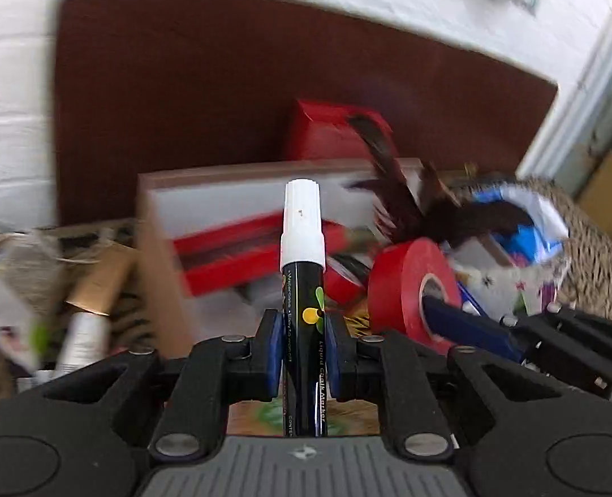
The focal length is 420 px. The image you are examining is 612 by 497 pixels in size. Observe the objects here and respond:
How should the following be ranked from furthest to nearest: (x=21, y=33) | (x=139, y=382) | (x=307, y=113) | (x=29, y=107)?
(x=307, y=113)
(x=29, y=107)
(x=21, y=33)
(x=139, y=382)

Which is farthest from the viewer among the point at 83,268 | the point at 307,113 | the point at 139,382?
the point at 307,113

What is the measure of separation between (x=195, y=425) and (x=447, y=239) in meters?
0.302

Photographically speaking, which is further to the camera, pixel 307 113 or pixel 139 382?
pixel 307 113

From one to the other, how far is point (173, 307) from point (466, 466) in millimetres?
216

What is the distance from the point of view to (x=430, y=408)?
7.0 centimetres

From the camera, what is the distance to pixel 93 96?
0.282 meters

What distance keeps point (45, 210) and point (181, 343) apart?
21.2 centimetres

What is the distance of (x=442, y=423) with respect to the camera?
0.214 feet

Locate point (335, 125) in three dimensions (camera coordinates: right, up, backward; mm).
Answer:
(29, 119, -399)

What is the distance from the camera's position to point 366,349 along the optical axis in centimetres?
10.2

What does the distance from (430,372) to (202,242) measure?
0.691 feet

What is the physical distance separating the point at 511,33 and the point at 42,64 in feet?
2.088

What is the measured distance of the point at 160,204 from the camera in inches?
10.73

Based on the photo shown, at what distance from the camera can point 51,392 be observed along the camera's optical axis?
0.070m

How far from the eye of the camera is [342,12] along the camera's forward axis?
351 millimetres

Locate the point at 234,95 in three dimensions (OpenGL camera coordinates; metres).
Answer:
(-0.064, 0.136, -0.355)

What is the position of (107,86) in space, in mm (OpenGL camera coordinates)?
(-154, 123, -283)

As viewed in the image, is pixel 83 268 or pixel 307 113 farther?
pixel 307 113

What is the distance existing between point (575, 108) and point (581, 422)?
0.949 m

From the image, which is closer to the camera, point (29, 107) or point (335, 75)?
point (29, 107)

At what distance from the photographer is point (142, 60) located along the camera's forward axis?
0.285 metres

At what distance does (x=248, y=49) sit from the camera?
12.98 inches
